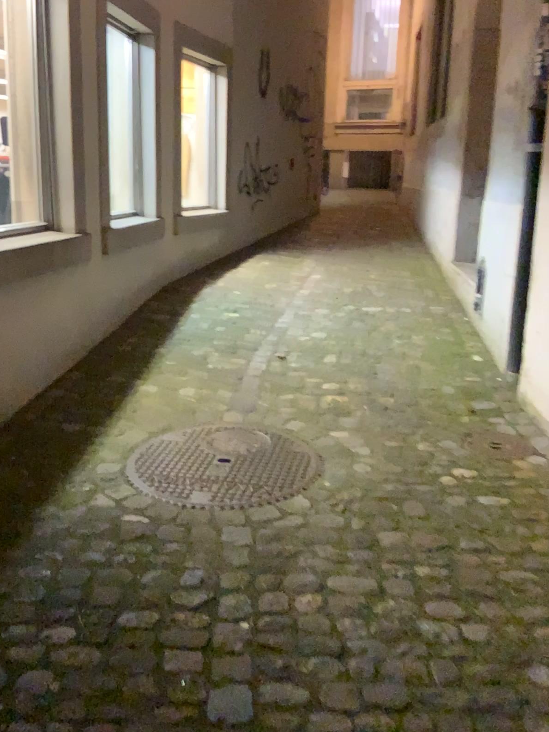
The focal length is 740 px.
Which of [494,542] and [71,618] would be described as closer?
[71,618]

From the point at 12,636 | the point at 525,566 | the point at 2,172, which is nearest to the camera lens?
the point at 12,636

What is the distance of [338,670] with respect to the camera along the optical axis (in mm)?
1675

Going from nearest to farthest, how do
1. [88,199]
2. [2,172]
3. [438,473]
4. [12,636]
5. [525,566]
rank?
[12,636] < [525,566] < [438,473] < [2,172] < [88,199]

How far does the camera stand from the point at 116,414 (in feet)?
10.1

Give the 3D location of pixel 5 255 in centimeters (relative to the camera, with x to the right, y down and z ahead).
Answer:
(-106, -43, 285)

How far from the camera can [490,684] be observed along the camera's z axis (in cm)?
165

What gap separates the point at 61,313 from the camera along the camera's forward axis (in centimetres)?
342

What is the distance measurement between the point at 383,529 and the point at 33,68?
267cm

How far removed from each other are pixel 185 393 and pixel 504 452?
1.38 meters

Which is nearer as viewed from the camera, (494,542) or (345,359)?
(494,542)

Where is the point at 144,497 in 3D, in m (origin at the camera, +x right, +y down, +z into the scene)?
(-0.43, 0.43, 2.42)

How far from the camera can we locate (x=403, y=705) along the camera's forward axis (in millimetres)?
1586

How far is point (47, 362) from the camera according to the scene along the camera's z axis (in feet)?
10.9

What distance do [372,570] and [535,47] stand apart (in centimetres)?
235

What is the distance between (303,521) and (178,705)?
0.80 meters

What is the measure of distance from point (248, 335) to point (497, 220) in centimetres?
147

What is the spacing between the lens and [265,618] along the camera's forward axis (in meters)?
1.84

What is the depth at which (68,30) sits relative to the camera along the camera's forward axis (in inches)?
131

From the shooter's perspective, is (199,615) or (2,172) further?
(2,172)

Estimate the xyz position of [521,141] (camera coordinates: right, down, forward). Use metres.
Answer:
(1.12, -1.02, 3.32)

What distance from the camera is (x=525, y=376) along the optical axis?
322 centimetres

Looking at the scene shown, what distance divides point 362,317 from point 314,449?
186 cm
